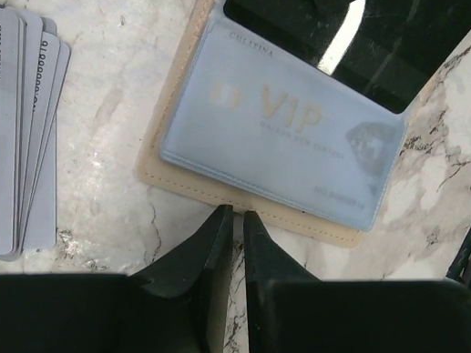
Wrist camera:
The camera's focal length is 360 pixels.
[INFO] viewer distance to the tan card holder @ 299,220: 15.7 cm.
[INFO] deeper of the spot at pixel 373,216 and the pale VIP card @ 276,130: The spot at pixel 373,216.
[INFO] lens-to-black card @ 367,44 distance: 13.5 cm.
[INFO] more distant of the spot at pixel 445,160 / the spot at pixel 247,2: The spot at pixel 445,160.
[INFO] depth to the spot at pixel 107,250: 14.7 cm.
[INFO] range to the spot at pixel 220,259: 10.5 cm.
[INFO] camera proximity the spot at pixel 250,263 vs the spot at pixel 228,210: The spot at pixel 250,263.
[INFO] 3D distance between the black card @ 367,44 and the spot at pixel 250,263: 9.8 cm.
